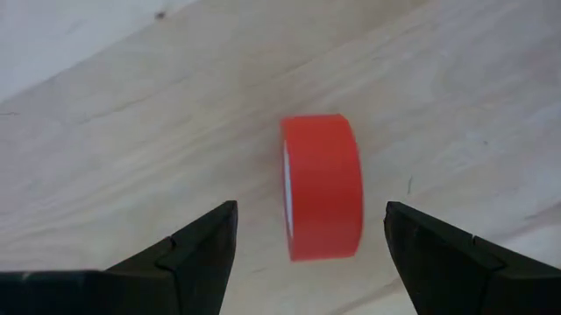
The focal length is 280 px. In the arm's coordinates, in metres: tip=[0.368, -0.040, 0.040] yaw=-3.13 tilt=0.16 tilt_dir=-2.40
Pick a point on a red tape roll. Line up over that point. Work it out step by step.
Red tape roll: pixel (322, 185)
Going straight down, the gripper lands at: (309, 210)
Error right in the picture: about 0.002 m
Error up in the picture: about 0.014 m
Picture right, in the arm's axes = (cos(yaw), sin(yaw)) = (cos(-3.13), sin(-3.13)) = (-1.000, -0.012)
Picture up, in the arm's axes = (-sin(yaw), cos(yaw)) = (0.012, -1.000)
Move = error right * picture right + error up * picture up = 0.002 * (-1.000, -0.012) + 0.014 * (0.012, -1.000) = (-0.002, -0.014) m
New position = tip + move = (0.368, -0.040) + (-0.002, -0.014) = (0.366, -0.054) m
Length of the move = sqrt((-0.002)^2 + (-0.014)^2) = 0.014 m
Lined up before the move (within 0.02 m)? 0.014 < 0.02, so yes
